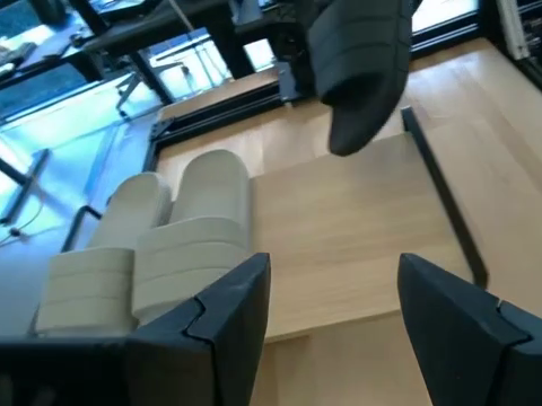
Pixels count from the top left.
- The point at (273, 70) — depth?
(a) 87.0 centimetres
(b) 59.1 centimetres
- a
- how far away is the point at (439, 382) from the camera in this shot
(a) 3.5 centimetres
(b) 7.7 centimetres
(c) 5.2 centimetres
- b
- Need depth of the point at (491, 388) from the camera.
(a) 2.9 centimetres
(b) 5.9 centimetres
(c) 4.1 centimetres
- b
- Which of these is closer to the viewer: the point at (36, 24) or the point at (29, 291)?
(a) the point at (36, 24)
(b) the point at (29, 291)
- b
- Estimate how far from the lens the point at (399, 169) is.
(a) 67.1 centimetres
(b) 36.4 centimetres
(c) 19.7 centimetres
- b
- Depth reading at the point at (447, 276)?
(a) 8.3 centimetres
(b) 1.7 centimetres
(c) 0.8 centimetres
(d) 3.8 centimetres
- a
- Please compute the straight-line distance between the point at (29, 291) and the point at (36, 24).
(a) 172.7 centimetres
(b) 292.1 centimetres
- a
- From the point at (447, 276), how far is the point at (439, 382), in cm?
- 2.4 centimetres
